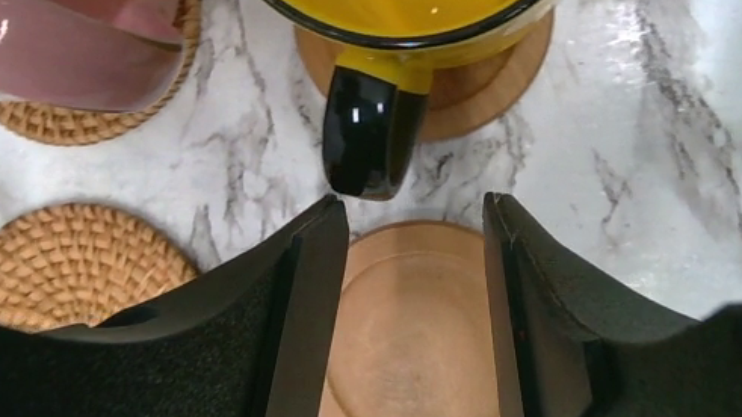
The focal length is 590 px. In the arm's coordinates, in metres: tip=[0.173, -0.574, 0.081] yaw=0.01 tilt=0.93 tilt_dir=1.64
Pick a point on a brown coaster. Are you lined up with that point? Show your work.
Brown coaster: pixel (411, 381)
Spot straight below the gripper: (435, 194)
Gap right in the picture: about -0.009 m
Gap up in the picture: about -0.064 m
Picture right, in the arm's axes = (cos(yaw), sin(yaw)) = (cos(0.01), sin(0.01)) = (1.000, 0.010)
Picture up, in the arm's axes = (-sin(yaw), cos(yaw)) = (-0.010, 1.000)
Move = gap right * picture right + gap up * picture up = -0.009 * (1.000, 0.010) + (-0.064) * (-0.010, 1.000) = (-0.008, -0.064) m
New position = tip + move = (0.173, -0.574) + (-0.008, -0.064) = (0.165, -0.638) m
Distance to move = sqrt((-0.008)^2 + (-0.064)^2) = 0.064 m
Lined up (within 0.02 m)? 0.064 >= 0.02, so no
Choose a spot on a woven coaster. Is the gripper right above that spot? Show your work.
Woven coaster: pixel (46, 124)
Spot straight below the gripper: (435, 194)
Gap right in the picture: about -0.142 m
Gap up in the picture: about 0.026 m
Picture right, in the arm's axes = (cos(yaw), sin(yaw)) = (cos(0.01), sin(0.01)) = (1.000, 0.010)
Picture up, in the arm's axes = (-sin(yaw), cos(yaw)) = (-0.010, 1.000)
Move = gap right * picture right + gap up * picture up = -0.142 * (1.000, 0.010) + 0.026 * (-0.010, 1.000) = (-0.142, 0.025) m
New position = tip + move = (0.173, -0.574) + (-0.142, 0.025) = (0.031, -0.549) m
Distance to move = sqrt((-0.142)^2 + 0.025^2) = 0.144 m
Lined up (within 0.02 m)? 0.144 >= 0.02, so no
